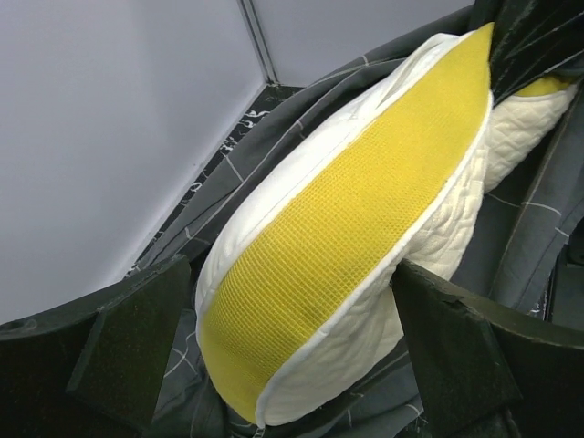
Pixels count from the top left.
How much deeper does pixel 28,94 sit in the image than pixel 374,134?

Approximately 39cm.

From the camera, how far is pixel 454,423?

Approximately 10cm.

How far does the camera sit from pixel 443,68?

Approximately 16cm.

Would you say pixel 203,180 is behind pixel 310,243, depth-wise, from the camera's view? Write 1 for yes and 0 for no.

1

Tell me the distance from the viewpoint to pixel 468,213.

Approximately 16cm.

